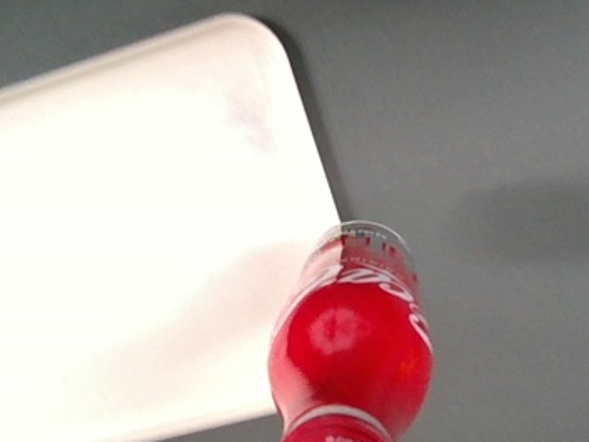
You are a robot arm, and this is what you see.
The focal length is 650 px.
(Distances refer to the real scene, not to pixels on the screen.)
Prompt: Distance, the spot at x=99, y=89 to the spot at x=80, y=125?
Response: roughly 2.8 cm

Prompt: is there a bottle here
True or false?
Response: true

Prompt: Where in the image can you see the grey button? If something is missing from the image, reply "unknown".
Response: unknown

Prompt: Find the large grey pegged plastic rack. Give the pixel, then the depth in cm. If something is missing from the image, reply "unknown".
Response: unknown

